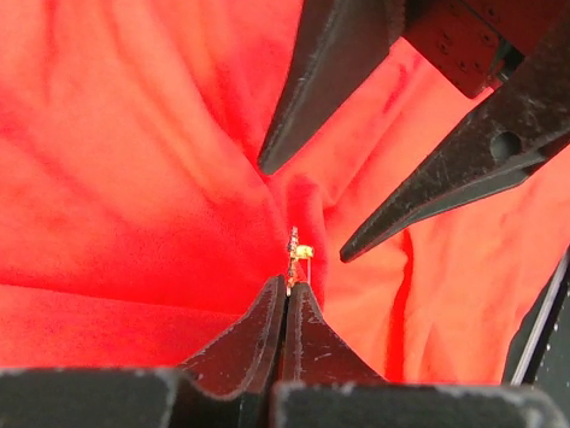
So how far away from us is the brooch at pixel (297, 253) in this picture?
Around 0.159 meters
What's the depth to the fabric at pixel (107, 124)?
Around 0.249 meters
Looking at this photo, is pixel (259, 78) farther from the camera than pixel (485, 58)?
Yes
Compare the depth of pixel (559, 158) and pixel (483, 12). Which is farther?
Pixel (559, 158)
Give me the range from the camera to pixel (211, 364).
Around 0.081 meters
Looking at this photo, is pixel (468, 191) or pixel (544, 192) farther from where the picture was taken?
Pixel (544, 192)
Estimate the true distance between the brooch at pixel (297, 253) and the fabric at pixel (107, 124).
Around 0.144 meters
